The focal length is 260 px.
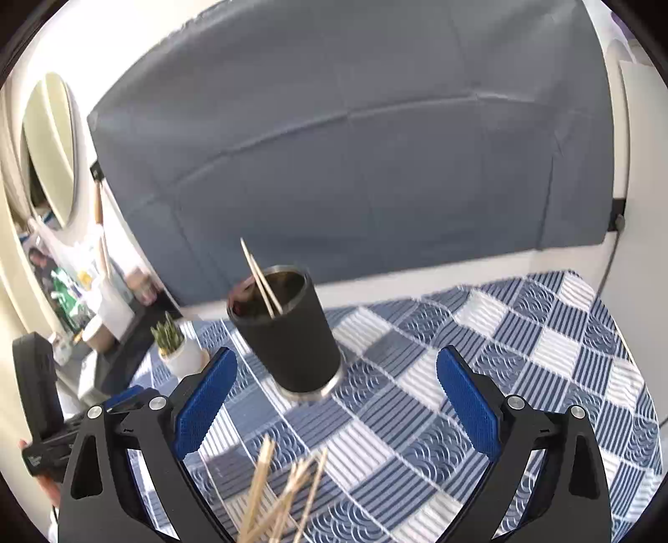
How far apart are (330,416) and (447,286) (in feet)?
0.992

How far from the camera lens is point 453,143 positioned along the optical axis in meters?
0.332

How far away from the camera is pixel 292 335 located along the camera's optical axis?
10.85 inches

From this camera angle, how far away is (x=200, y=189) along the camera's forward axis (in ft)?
1.398

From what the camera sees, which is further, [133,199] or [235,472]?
[133,199]

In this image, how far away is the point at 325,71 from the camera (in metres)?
0.288

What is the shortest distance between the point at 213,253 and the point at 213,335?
17.6 centimetres

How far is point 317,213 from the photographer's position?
0.438 metres

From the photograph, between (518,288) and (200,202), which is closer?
(518,288)

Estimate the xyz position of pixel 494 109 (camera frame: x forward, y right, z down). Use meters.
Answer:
(0.281, 0.252, -0.267)

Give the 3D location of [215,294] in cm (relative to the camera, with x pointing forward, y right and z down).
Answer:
(59.5, -29.3, 3.6)

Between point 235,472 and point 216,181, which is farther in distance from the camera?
point 216,181

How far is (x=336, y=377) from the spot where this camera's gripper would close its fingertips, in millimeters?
247

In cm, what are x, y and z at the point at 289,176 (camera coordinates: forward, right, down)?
(40.0, -7.2, -17.1)

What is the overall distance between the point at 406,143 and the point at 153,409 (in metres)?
0.415

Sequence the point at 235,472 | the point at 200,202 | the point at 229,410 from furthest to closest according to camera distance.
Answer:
the point at 200,202 → the point at 229,410 → the point at 235,472

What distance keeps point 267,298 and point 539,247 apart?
1.757 feet

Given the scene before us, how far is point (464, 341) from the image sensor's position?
13.52 inches

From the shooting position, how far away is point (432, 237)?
442 millimetres

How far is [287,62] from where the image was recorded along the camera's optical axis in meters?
0.280

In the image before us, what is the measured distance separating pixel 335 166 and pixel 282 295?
8.54 inches

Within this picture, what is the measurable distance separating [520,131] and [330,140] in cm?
32.3

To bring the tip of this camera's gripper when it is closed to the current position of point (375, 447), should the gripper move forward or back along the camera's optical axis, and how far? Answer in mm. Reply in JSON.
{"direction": "forward", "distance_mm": 133}

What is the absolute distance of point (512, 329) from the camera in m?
0.327

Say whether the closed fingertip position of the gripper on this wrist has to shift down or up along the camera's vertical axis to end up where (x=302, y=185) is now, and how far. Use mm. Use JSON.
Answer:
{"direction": "up", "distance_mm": 193}

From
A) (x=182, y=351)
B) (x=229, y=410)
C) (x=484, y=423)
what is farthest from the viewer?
(x=182, y=351)

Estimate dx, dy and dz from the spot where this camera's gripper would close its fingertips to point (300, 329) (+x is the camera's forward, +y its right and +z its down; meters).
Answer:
(0.150, -0.037, 0.018)
